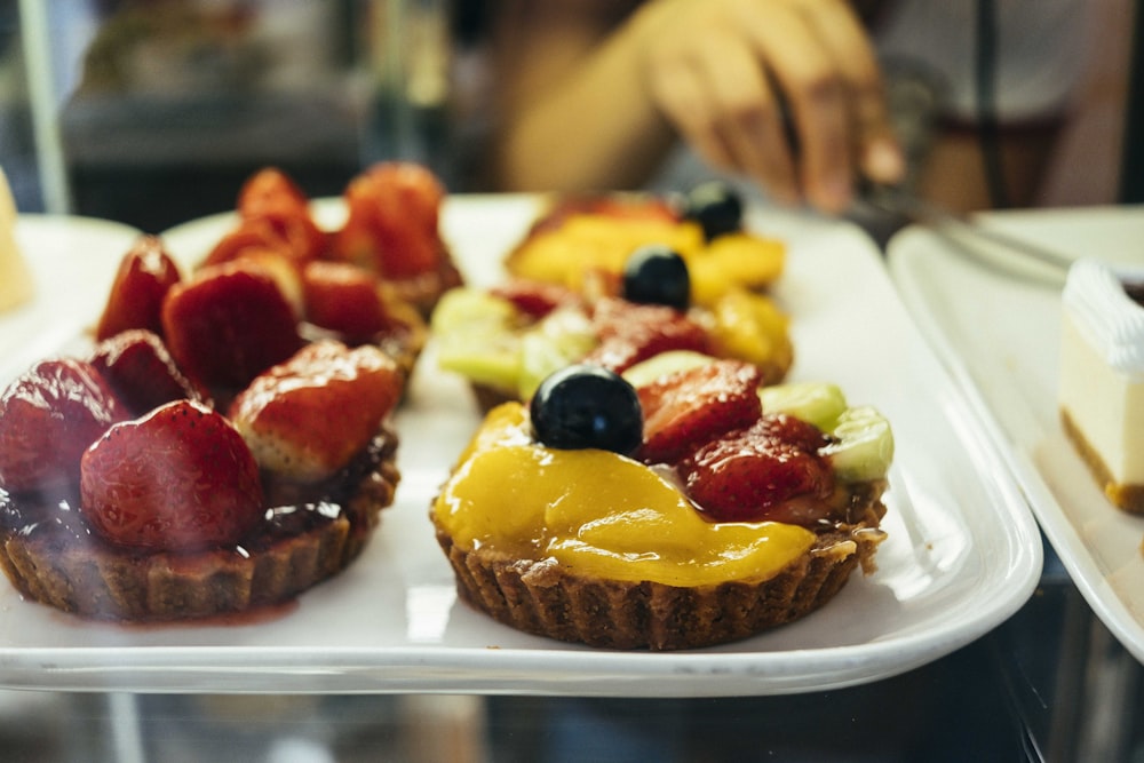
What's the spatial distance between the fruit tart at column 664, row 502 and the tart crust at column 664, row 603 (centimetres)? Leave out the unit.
1.8
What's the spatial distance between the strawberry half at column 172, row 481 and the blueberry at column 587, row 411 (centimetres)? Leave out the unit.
7.7
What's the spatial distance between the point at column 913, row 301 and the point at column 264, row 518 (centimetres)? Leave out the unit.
19.2
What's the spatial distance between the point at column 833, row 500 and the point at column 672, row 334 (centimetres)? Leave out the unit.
8.2
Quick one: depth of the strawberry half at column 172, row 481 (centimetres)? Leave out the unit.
34.1
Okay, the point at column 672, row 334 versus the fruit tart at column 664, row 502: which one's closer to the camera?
fruit tart at column 664, row 502
